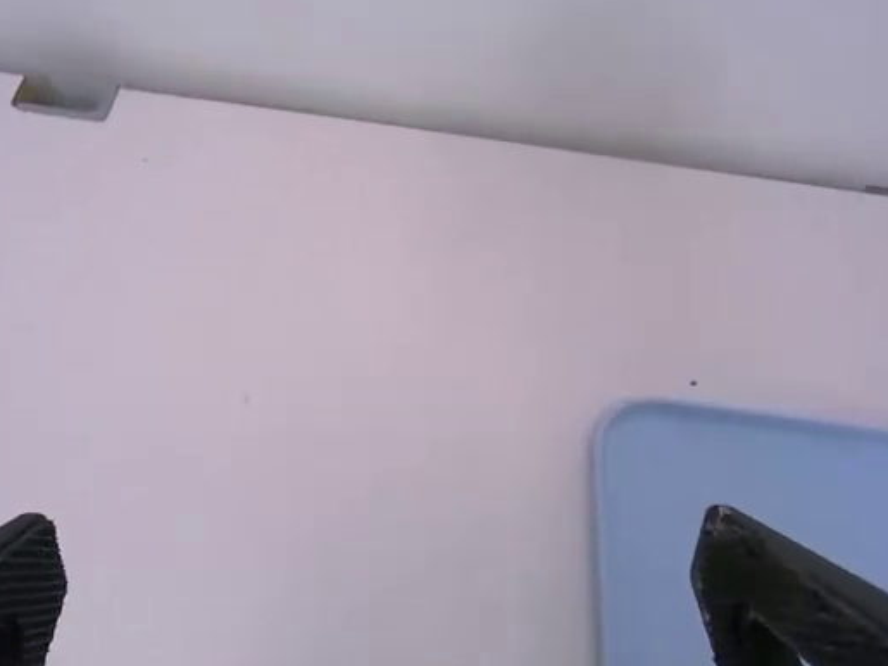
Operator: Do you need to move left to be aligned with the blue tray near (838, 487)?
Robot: no
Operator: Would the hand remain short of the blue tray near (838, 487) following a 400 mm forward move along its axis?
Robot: no
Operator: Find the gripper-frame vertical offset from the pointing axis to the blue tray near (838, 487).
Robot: 173 mm down
